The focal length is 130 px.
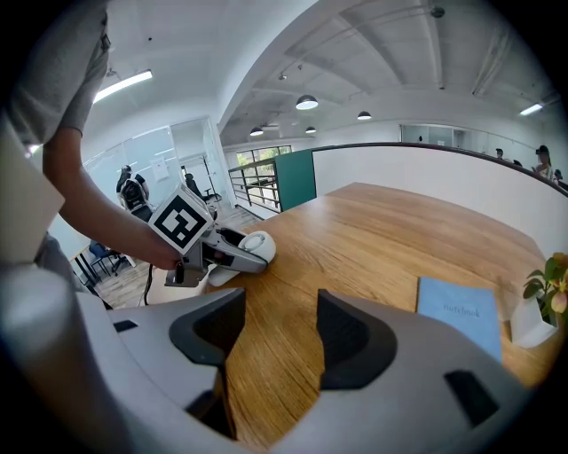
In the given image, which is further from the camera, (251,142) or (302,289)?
(251,142)

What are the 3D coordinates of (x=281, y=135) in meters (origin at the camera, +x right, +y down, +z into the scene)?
(-0.119, -3.648, 4.897)

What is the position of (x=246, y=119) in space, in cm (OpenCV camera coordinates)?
(-148.5, -405.5, 428.5)

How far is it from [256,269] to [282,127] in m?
6.067

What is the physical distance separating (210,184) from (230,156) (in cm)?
129.1

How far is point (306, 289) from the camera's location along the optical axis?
0.675 feet

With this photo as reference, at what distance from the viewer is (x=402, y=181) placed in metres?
0.525

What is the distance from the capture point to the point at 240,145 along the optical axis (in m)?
4.515

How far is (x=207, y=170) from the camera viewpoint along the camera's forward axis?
13.452 ft

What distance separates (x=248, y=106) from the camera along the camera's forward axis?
148.96 inches

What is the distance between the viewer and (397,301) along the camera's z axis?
0.149 metres

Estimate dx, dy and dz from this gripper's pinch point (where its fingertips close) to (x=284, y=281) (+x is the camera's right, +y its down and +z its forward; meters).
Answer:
(0.007, 0.050, 0.121)

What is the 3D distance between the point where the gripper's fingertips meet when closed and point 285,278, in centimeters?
13.4

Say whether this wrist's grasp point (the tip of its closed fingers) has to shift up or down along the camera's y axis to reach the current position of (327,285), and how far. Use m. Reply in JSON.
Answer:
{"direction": "down", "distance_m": 0.050}

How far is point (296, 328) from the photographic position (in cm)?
15.2

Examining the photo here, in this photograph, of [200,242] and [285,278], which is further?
[285,278]

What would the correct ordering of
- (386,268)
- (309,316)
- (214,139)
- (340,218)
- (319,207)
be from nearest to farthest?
1. (309,316)
2. (386,268)
3. (340,218)
4. (319,207)
5. (214,139)

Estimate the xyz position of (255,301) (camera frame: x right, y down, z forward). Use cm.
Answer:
(-4.8, 12.7, 19.9)

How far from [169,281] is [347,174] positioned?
94.5 centimetres

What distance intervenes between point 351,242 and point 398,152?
588 mm

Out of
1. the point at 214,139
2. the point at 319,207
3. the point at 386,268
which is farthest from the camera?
the point at 214,139

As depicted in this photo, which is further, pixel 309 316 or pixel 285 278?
pixel 285 278

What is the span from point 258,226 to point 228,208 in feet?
11.076

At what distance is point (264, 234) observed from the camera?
258 mm

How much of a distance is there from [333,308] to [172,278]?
25.9 centimetres

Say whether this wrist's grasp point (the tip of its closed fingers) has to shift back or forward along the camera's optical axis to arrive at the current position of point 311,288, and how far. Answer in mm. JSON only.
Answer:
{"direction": "forward", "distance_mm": 99}

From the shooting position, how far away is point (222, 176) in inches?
122.61
